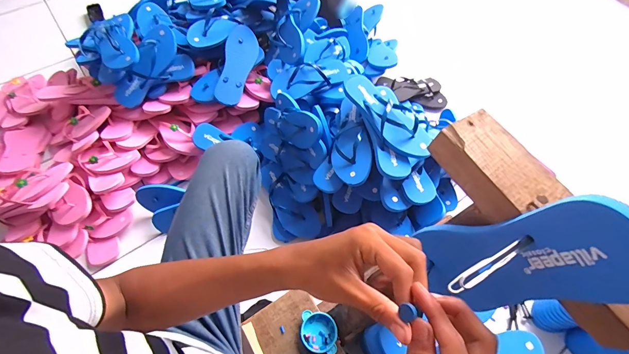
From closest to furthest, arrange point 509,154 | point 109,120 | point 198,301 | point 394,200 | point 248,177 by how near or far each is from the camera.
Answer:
point 509,154, point 198,301, point 248,177, point 394,200, point 109,120

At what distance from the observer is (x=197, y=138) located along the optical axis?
806 mm

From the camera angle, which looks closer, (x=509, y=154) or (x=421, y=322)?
(x=421, y=322)

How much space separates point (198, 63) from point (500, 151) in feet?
2.621

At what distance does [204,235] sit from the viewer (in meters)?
0.486

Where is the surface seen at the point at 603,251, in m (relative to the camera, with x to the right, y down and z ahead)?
(0.190, 0.049, 0.208)

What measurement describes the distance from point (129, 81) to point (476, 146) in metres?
0.816

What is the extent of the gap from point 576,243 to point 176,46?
880 millimetres

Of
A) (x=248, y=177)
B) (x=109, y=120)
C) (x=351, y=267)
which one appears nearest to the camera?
(x=351, y=267)

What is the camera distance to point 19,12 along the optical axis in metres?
1.084

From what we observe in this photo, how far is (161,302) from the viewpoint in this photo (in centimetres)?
32.9

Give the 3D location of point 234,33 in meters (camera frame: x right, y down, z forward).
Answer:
(-0.221, -0.392, 0.833)

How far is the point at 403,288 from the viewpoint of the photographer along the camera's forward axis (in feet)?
0.804

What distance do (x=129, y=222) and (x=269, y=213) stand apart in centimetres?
35.5

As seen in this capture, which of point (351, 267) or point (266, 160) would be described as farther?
point (266, 160)

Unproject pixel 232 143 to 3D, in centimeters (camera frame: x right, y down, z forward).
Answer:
(-14.7, -6.0, 54.4)

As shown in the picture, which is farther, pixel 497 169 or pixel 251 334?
pixel 251 334

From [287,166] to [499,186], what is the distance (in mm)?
564

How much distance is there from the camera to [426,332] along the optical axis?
0.226 metres

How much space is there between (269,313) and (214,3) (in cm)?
80.8

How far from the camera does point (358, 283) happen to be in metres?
0.251

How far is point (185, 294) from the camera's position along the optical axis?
32.6 centimetres

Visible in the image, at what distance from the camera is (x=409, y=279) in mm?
247
